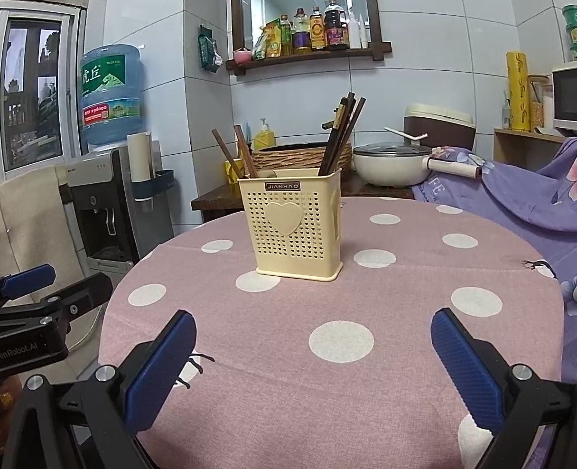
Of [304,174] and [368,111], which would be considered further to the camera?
[368,111]

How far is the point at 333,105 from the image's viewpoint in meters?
1.26

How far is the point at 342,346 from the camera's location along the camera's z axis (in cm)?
29.4

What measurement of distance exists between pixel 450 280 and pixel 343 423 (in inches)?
10.78

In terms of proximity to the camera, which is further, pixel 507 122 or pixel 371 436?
pixel 507 122

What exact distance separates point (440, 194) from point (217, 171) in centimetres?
92.7

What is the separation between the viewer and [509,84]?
0.87 metres

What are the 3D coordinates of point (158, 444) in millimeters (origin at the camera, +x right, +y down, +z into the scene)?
(-118, 183, 188)

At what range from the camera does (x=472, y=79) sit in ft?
3.37

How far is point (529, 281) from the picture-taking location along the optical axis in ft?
1.05

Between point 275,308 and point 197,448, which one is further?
point 275,308

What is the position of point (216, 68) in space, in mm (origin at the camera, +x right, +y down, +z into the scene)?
(-327, -715, 1098)

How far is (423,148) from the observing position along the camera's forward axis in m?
0.89

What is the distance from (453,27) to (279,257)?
1372 millimetres

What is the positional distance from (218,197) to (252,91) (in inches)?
24.22

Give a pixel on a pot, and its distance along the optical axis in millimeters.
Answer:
[389,164], 866 millimeters

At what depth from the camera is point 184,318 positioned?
101 mm

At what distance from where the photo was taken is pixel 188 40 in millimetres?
937
